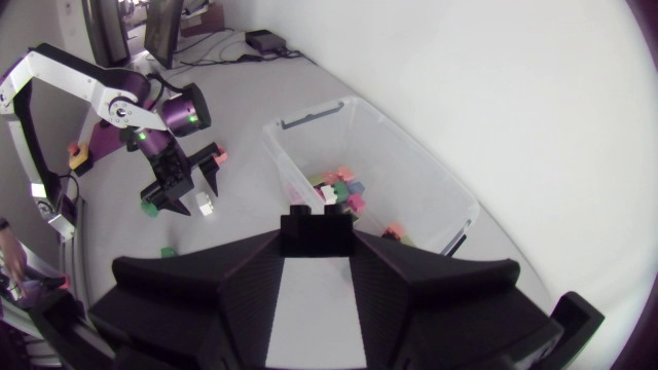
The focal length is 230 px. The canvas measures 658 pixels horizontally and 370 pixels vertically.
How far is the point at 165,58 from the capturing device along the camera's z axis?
2.227 ft

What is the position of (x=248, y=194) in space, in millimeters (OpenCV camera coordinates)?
(-142, 43, 451)

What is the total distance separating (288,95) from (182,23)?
66.48 inches

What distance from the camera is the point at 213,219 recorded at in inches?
16.04

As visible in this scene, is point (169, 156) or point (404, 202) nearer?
point (169, 156)

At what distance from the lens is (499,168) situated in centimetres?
42.5

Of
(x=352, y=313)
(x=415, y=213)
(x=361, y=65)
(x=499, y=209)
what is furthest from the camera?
(x=361, y=65)

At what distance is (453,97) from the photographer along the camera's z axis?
46.6cm

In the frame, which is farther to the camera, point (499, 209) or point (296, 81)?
point (296, 81)

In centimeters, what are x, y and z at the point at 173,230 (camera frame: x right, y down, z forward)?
(-28.3, 11.1, 37.9)

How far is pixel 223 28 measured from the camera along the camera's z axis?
1.736m

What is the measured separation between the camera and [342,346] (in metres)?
0.286

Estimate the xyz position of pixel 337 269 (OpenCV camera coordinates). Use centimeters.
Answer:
(3.0, 16.3, 37.0)

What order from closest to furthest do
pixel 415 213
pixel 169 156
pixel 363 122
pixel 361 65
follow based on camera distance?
pixel 169 156, pixel 415 213, pixel 363 122, pixel 361 65

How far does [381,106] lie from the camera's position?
687 mm

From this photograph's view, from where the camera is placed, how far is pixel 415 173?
1.105 ft

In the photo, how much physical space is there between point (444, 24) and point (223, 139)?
598 mm

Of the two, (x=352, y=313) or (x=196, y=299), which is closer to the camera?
(x=196, y=299)

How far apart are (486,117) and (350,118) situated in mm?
316

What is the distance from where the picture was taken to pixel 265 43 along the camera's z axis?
86.9 centimetres

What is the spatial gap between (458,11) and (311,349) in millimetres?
691

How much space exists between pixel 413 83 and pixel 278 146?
44.4 centimetres

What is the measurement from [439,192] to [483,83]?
0.954ft
